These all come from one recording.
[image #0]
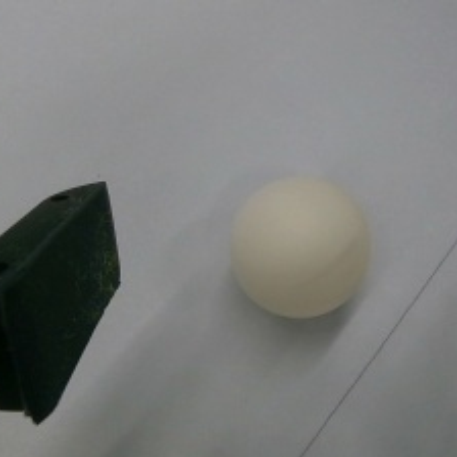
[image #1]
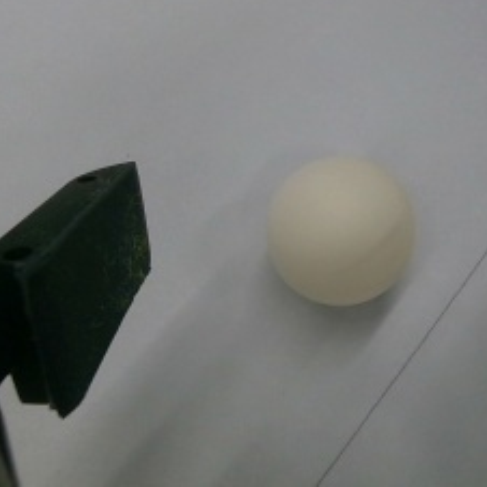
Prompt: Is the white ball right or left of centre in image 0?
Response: right

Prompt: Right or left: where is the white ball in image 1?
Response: right

